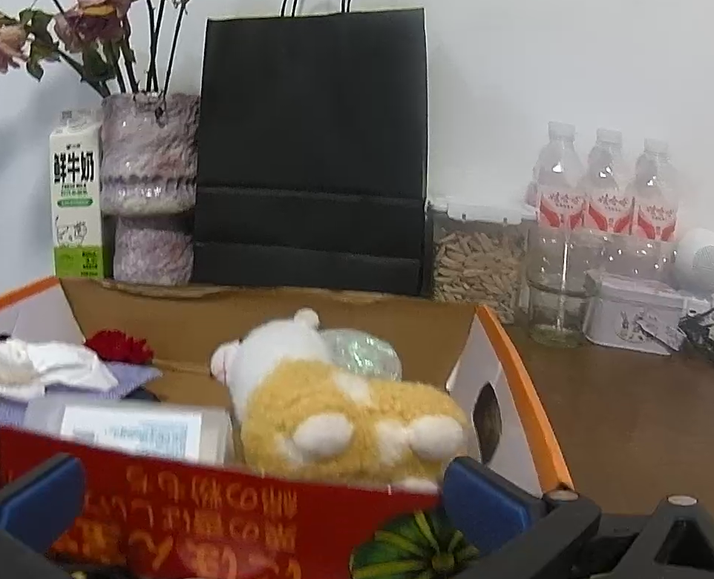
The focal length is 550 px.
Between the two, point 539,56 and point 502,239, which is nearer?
point 502,239

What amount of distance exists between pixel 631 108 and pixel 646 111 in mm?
22

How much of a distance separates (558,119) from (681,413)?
386mm

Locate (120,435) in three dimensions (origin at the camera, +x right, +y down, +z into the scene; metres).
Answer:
(-0.088, 0.055, 0.190)

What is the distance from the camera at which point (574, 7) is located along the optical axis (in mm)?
590

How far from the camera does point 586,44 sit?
59.9 centimetres

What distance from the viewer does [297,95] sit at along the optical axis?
568 mm

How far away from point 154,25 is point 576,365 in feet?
1.832

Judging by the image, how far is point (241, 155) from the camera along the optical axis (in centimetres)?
59.1

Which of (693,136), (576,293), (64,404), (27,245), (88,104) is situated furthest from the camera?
(27,245)

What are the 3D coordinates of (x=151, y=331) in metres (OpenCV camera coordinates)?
(-0.158, 0.031, 0.403)

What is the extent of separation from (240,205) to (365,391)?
0.411m

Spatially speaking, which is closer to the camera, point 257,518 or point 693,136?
point 257,518

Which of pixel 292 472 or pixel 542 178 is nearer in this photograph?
pixel 292 472

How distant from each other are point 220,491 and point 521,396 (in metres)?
0.141

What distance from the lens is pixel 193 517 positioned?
17.1cm

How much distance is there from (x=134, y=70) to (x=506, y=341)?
0.538 m

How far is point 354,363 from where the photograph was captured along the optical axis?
0.317 m

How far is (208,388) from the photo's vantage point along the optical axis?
38.0cm

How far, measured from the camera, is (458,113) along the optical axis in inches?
25.52

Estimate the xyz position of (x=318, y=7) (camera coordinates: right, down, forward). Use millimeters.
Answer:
(-36, -361, 642)

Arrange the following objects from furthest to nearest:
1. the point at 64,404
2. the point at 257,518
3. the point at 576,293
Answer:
1. the point at 576,293
2. the point at 64,404
3. the point at 257,518

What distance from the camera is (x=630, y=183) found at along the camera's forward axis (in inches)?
23.81
